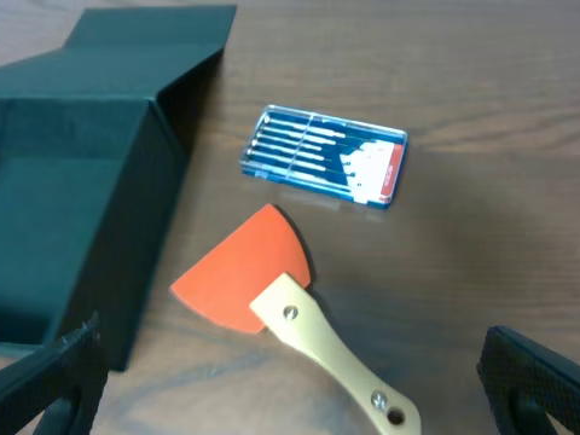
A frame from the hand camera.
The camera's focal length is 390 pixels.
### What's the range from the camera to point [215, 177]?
It's about 13.5 in away.

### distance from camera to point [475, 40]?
The camera is 15.7 in from point [475, 40].

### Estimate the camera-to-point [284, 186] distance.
Roughly 13.1 in from the viewpoint.

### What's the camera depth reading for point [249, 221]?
About 12.0 in.

